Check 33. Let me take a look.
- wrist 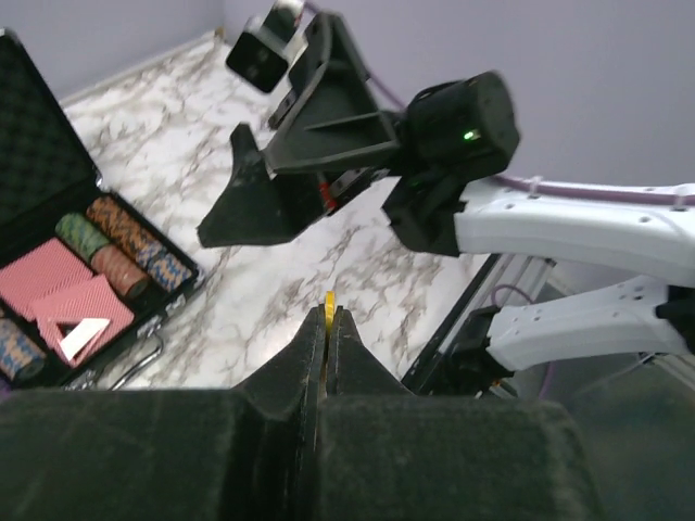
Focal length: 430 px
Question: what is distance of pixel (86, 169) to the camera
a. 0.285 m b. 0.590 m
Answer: b.

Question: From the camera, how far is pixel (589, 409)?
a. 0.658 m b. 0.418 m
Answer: a.

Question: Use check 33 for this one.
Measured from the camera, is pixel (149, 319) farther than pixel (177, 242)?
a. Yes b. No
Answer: b.

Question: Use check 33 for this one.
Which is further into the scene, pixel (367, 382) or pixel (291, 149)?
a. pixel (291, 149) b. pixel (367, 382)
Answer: a.

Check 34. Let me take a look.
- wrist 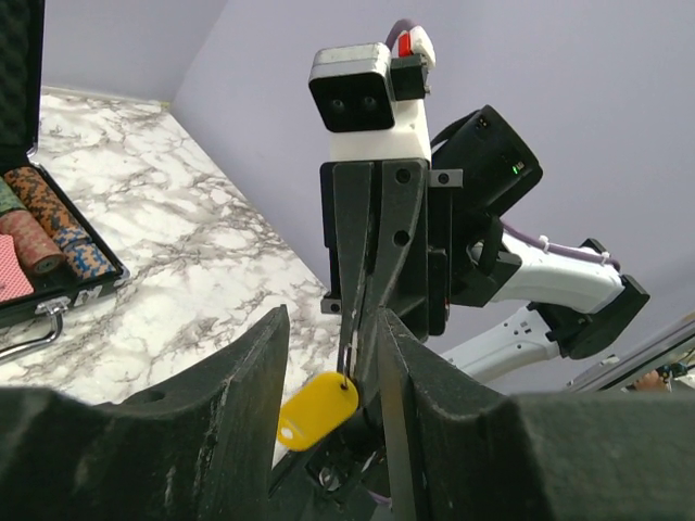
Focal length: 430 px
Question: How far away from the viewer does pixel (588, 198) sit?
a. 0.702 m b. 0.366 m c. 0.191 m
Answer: a.

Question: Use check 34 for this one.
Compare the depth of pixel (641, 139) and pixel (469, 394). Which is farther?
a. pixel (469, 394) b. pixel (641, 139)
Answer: b.

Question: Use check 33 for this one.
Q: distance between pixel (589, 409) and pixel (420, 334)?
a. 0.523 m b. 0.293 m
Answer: b.

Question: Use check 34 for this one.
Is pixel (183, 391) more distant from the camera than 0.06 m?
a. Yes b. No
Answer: a.

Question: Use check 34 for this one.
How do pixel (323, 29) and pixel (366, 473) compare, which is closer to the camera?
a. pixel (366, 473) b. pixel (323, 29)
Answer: a.

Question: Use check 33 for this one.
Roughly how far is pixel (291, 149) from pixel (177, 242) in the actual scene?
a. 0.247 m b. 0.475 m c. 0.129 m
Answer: b.

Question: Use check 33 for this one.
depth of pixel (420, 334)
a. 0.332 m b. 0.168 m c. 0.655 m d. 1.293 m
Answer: c.

